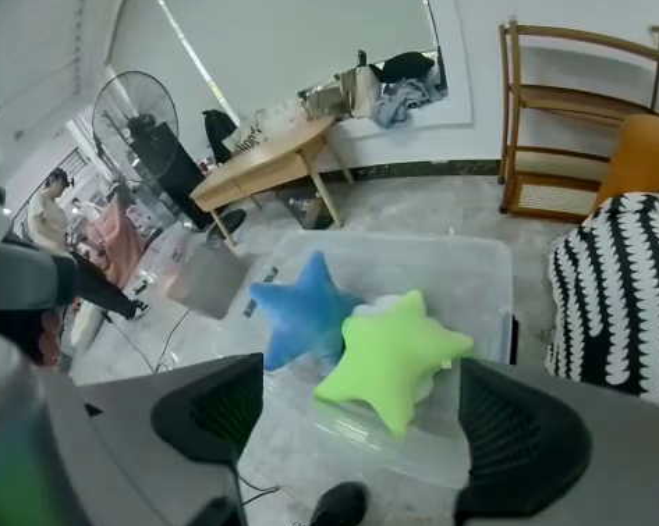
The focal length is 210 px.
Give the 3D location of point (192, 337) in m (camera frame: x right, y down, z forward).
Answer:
(-0.802, 0.432, 1.125)

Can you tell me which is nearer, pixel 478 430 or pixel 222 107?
pixel 478 430

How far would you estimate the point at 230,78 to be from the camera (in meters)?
1.314

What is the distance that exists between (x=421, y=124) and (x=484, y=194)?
45.9cm

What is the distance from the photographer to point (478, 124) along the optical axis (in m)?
0.725

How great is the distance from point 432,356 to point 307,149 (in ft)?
2.967

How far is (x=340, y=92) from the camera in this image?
99.7 centimetres

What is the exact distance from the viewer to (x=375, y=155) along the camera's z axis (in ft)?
3.760

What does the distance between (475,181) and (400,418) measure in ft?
3.591

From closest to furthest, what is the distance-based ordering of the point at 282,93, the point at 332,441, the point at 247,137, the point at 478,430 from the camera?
1. the point at 478,430
2. the point at 332,441
3. the point at 282,93
4. the point at 247,137

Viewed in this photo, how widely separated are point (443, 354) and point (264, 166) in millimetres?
985

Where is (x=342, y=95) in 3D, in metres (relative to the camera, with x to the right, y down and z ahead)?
(0.048, -0.930, 0.997)

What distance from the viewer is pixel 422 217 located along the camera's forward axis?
2.968 feet

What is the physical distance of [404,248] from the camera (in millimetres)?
504

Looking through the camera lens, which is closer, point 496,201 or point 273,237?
point 496,201

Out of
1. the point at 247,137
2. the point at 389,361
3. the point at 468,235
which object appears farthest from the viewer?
the point at 247,137

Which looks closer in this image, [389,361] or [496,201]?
[389,361]

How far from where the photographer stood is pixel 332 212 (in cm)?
105.9

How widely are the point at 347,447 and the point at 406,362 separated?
12.93 inches

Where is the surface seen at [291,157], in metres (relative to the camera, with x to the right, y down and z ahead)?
(-0.166, -0.443, 0.850)

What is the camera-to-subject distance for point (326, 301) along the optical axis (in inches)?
23.40

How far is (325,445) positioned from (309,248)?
603 millimetres

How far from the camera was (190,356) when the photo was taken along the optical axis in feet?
3.400
